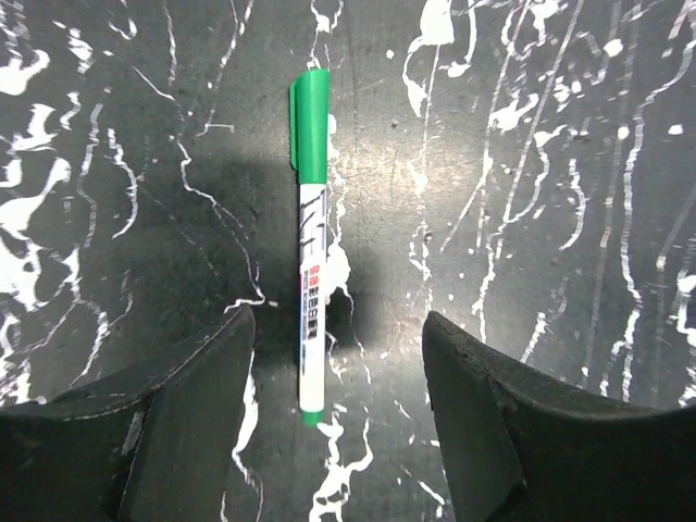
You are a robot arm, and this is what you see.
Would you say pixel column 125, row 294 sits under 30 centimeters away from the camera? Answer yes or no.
Yes

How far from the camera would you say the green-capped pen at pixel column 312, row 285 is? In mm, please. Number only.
168

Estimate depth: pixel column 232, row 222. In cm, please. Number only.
16.9

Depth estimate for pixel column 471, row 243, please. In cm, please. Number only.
18.5

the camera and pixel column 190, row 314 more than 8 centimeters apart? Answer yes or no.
Yes

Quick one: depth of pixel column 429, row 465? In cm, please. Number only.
20.0

